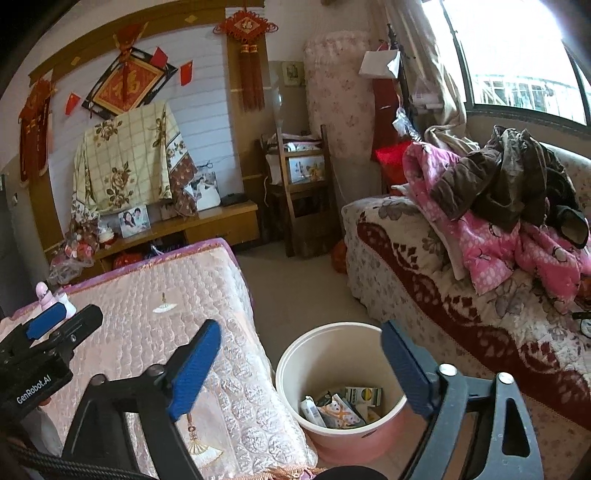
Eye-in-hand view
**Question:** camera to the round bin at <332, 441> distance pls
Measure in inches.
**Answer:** about 14.7 in

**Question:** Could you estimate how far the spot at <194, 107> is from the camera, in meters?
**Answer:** about 1.338 m

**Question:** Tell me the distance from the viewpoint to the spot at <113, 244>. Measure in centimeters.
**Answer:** about 126.9 cm

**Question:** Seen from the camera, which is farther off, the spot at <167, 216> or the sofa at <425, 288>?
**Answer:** the spot at <167, 216>

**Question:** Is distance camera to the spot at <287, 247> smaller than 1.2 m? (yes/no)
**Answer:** no

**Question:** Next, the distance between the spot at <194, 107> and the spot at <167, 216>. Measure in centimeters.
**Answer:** about 90.8 cm

